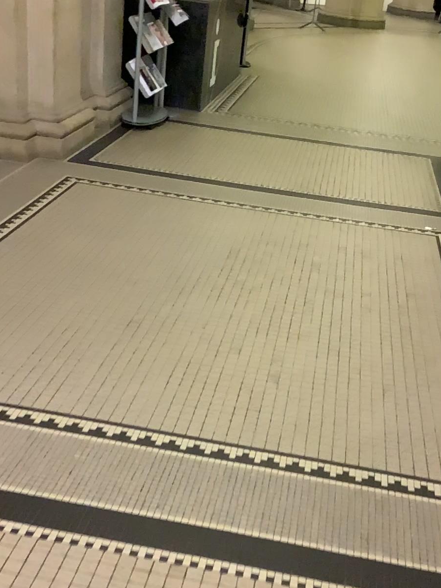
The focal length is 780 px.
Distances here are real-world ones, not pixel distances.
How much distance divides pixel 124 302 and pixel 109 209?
123 cm

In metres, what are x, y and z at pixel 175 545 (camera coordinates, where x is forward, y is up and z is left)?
(2.05, -0.67, 0.12)

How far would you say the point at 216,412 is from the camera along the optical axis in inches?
105

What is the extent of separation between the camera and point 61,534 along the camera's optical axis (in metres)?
2.04

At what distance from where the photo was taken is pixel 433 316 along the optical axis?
3611 mm

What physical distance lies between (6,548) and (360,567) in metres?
0.92

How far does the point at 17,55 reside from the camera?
200 inches

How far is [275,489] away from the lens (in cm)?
232

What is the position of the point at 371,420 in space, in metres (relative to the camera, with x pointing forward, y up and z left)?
(2.72, -0.44, -0.53)

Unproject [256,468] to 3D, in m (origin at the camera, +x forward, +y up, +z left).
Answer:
(2.41, -0.54, -0.11)

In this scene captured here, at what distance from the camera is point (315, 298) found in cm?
366

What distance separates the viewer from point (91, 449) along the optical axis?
2.41 metres

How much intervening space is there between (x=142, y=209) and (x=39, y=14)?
59.1 inches

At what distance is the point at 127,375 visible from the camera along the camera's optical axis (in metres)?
2.83

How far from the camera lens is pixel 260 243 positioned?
4.29 metres
